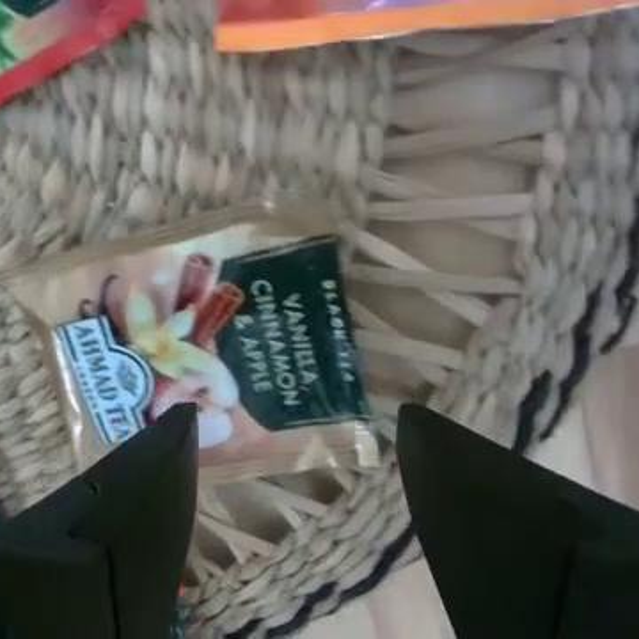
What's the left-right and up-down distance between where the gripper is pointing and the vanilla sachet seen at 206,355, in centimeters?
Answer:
left 1.9 centimeters, then up 0.1 centimeters
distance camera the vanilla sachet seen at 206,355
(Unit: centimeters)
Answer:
~13.5 centimeters
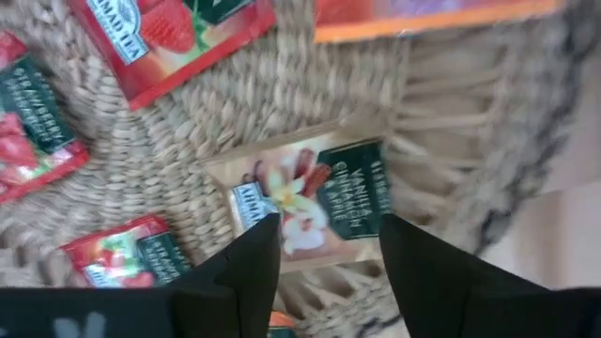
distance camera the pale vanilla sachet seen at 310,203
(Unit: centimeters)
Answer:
~13.5 centimeters
